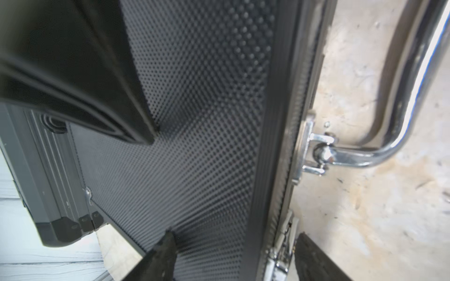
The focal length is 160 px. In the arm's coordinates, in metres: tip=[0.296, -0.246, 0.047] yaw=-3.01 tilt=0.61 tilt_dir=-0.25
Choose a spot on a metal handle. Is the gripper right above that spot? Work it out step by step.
Metal handle: pixel (347, 155)
Where the gripper would land: (254, 204)
Gap right in the picture ≈ 0.052 m
Gap up in the picture ≈ 0.050 m
Picture right, in the arm's axes = (cos(yaw), sin(yaw)) = (cos(-3.01), sin(-3.01)) = (-0.991, -0.131)
Picture up, in the arm's axes = (-sin(yaw), cos(yaw)) = (0.131, -0.991)
Move = gap right × picture right + gap up × picture up = 0.052 × (-0.991, -0.131) + 0.050 × (0.131, -0.991) = (-0.045, -0.056) m
New position = tip + move = (0.296, -0.246) + (-0.045, -0.056) = (0.251, -0.302) m
Length of the move = √((-0.045)² + (-0.056)²) = 0.072 m
Lined up (within 0.02 m)? 0.072 ≥ 0.02, so no
